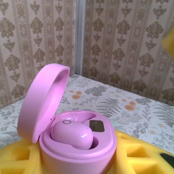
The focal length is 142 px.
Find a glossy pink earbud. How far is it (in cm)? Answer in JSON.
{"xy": [72, 135], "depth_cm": 6.3}
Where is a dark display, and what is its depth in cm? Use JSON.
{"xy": [96, 126], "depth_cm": 8.1}
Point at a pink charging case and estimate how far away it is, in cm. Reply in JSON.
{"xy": [77, 152], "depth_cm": 5.8}
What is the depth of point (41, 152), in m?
0.064
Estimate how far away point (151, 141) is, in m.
0.441
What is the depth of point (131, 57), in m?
0.711
